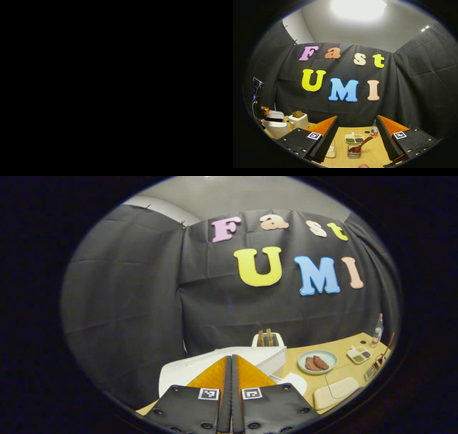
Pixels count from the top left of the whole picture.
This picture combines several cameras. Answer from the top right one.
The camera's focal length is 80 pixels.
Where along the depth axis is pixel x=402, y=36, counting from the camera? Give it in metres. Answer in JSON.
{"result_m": 1.322}
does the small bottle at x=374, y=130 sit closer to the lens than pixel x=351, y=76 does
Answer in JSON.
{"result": true}
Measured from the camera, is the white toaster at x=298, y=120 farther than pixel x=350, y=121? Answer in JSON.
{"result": false}
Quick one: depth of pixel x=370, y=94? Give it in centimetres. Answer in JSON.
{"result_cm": 90.9}
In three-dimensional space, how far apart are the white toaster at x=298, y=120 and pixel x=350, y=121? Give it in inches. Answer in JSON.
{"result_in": 23.9}
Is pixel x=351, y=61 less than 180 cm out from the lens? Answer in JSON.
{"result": true}
